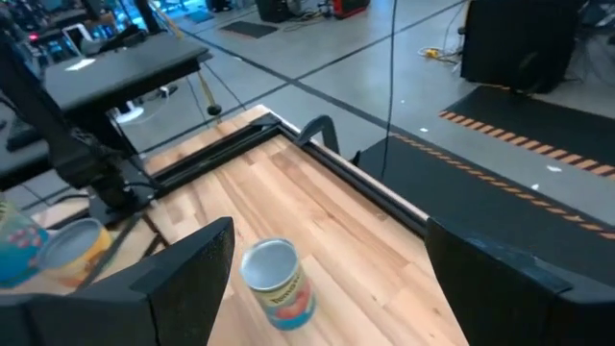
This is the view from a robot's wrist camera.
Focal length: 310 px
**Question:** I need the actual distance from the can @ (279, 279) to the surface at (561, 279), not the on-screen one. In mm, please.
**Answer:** 296 millimeters or so.

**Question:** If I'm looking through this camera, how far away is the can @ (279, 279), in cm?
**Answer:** The can @ (279, 279) sits about 33.4 centimeters away.

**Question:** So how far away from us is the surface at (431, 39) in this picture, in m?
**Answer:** About 3.119 meters from the camera.

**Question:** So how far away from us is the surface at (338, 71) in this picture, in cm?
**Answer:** It's 304.0 centimeters away.

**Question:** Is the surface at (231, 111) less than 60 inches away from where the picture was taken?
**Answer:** no

